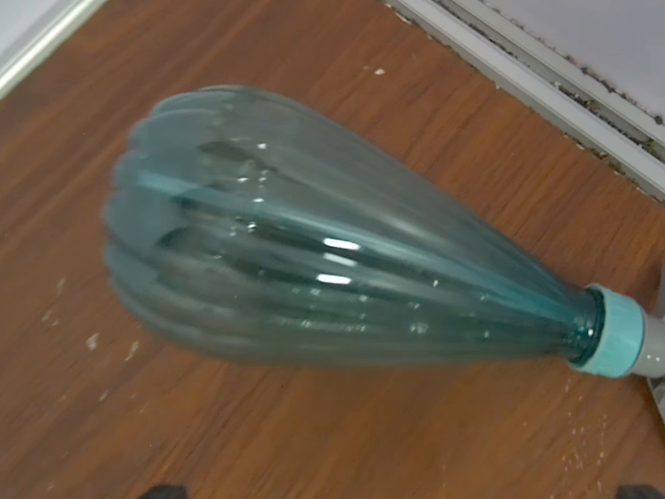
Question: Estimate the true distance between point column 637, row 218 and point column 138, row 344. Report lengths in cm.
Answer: 24.3

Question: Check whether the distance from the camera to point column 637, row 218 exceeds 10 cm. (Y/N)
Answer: Y

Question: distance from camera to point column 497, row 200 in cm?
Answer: 21.8

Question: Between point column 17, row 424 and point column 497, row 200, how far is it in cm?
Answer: 25.0

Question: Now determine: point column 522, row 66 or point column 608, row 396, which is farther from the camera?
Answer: point column 522, row 66

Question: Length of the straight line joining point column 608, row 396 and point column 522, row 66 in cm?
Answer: 16.0

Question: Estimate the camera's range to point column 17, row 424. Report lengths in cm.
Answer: 23.7

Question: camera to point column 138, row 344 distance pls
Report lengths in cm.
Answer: 23.5

